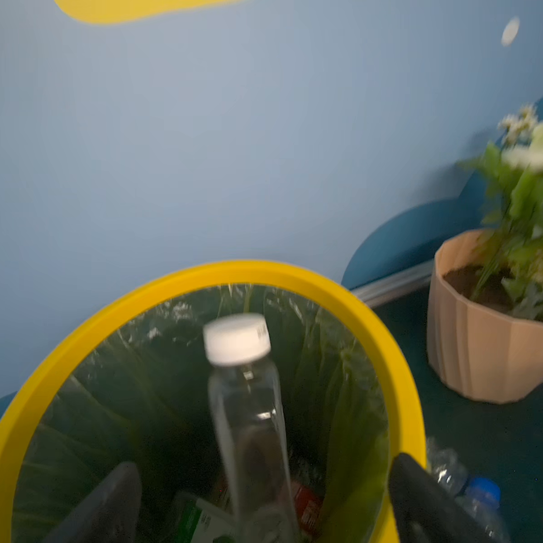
the yellow-rimmed bin located at (x=244, y=273) distance (gripper tips)	208 millimeters
